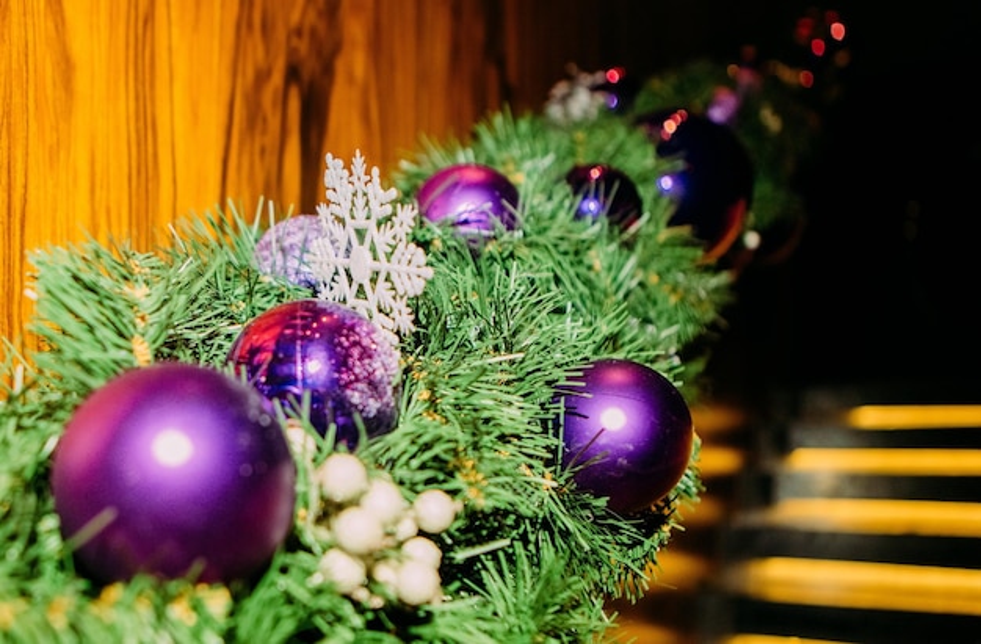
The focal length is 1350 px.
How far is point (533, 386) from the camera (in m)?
0.615
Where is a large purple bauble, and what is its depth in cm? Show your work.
Position in the image: (174, 478)
Opposite edges: (52, 475), (293, 478)
Size in the image = √((293 - 52)² + (478 - 475)²) = 241 px
True size ≈ 7.8 cm
Depth = focal length · true size / size in the image = 1350 · 7.8 / 241 = 43.7 cm
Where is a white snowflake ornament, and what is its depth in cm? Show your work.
Position in the image: (367, 248)
Opposite edges: (333, 155), (397, 343)
Size in the image = √((397 - 333)² + (343 - 155)²) = 199 px
True size ≈ 8.7 cm
Depth = focal length · true size / size in the image = 1350 · 8.7 / 199 = 59.0 cm
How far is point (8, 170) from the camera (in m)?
0.631
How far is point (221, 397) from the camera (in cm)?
44.6
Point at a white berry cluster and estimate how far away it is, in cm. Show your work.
Position in the image: (380, 535)
Opposite edges: (323, 463), (431, 602)
Size in the image = √((431 - 323)² + (602 - 463)²) = 176 px
True size ≈ 6.3 cm
Depth = focal length · true size / size in the image = 1350 · 6.3 / 176 = 48.3 cm
